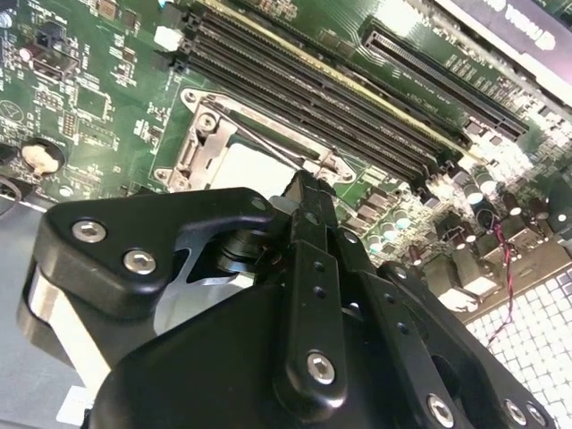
The distance between the camera and the spot at pixel [52, 42] comes out to 159 millimetres.
The distance between the camera and the spot at pixel [457, 361] comes out to 91 millimetres.
The distance between the camera and the chip at [246, 165] comes out to 192 millimetres.
